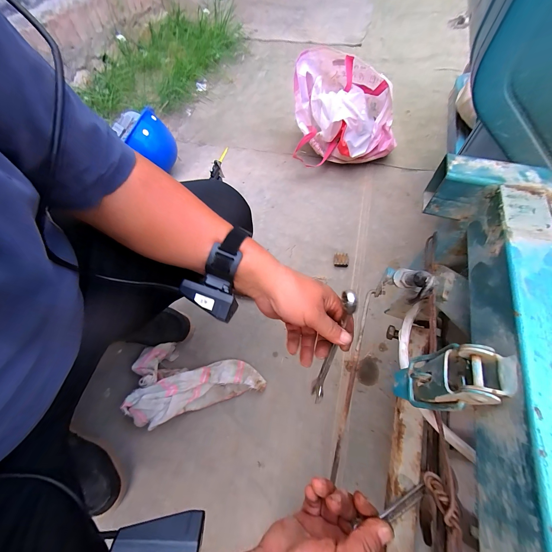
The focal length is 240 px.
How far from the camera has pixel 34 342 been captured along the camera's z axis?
0.639 feet

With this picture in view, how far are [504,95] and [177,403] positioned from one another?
23.98 inches

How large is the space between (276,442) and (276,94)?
1.377 meters

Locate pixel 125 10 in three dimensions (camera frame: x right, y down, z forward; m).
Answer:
(-0.801, -1.411, 1.294)

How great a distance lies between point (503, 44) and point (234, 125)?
1.092 meters

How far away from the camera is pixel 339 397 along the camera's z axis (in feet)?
1.739

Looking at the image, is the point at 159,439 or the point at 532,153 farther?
the point at 159,439

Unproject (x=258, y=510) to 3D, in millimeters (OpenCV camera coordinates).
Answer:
(-31, 422, 438)

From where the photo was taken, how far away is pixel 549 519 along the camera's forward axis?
0.284ft

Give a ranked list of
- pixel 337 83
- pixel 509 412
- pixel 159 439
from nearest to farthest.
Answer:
pixel 509 412 < pixel 159 439 < pixel 337 83

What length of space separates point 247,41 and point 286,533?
2130 mm

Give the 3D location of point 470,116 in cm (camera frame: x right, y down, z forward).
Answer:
(40.6, -33.2, 50.8)

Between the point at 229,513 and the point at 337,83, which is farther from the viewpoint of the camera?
the point at 337,83

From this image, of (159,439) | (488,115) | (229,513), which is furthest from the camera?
(159,439)

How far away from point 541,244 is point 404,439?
0.235 metres

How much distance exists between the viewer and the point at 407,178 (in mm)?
839

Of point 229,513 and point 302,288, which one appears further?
point 229,513

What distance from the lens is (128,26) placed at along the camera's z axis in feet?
4.575

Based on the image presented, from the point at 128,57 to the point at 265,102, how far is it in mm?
890

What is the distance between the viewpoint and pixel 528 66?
0.582 ft

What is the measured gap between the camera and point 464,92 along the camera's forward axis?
1.729 feet

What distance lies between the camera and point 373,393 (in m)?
0.528

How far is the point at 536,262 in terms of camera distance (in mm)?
138
